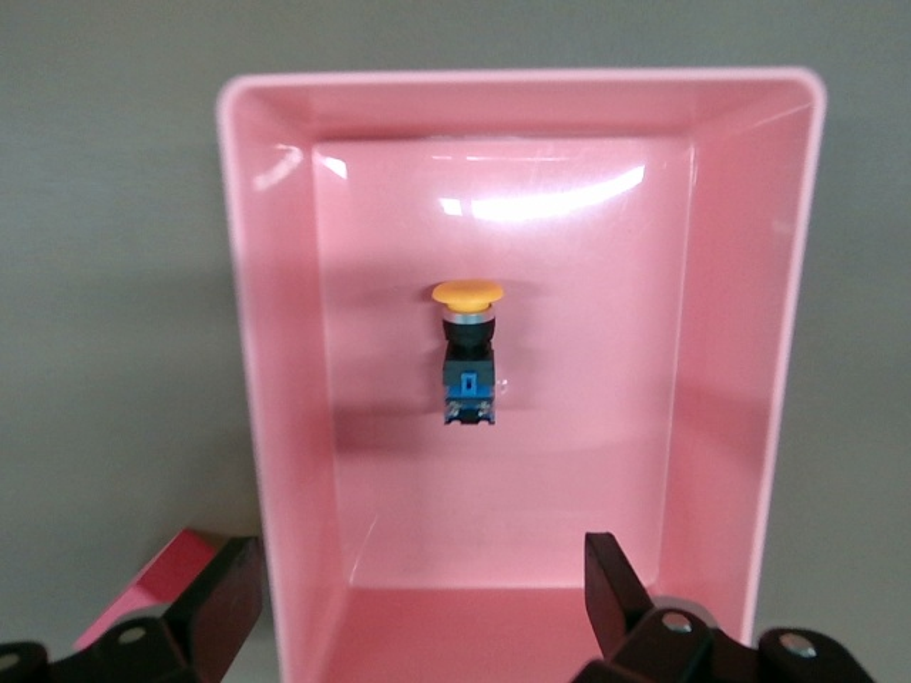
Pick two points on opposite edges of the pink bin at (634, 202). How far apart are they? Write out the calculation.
Actual span ≈ 23.8 cm
Opposite edges: (248, 380), (785, 374)
Span in the image = √((785 − 248)² + (380 − 374)²) = 537 px
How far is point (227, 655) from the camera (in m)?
0.128
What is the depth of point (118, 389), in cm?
35.1
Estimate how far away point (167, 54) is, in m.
0.303
